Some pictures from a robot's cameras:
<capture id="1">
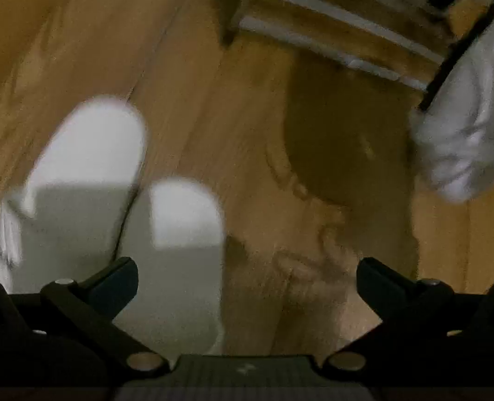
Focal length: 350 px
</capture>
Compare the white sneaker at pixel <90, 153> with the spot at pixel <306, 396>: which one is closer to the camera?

It looks like the spot at pixel <306, 396> is nearer.

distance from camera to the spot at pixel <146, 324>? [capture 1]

Roughly 23.8 cm.

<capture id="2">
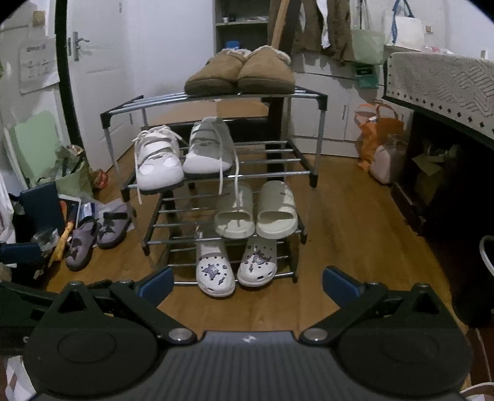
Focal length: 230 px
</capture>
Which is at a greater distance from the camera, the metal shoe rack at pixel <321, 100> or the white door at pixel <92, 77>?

It's the white door.

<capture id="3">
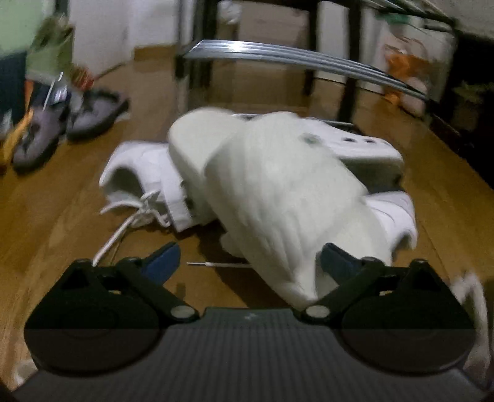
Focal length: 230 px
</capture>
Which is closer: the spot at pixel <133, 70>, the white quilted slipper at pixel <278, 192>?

Closer: the white quilted slipper at pixel <278, 192>

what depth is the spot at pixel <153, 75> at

About 100.8 cm from the camera.

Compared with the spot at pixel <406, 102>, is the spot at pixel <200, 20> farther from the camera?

no

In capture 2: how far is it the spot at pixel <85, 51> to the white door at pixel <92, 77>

roughly 21.3 cm

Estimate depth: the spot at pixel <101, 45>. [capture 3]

Depth: 97.9 cm.

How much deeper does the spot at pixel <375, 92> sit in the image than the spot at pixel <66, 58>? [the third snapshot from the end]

by 13.5 cm

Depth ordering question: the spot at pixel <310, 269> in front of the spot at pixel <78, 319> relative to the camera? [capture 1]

no

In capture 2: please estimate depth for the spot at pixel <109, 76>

It's roughly 130.0 cm from the lens.

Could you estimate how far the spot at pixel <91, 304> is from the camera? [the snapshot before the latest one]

Looks like 6.3 cm.

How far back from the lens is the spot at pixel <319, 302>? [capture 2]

64.4 cm or so.

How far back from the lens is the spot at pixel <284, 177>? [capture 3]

About 14.9 cm from the camera.

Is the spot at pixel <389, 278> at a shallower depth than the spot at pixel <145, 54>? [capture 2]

yes

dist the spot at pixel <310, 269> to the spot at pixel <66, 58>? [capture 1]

~32.6 cm

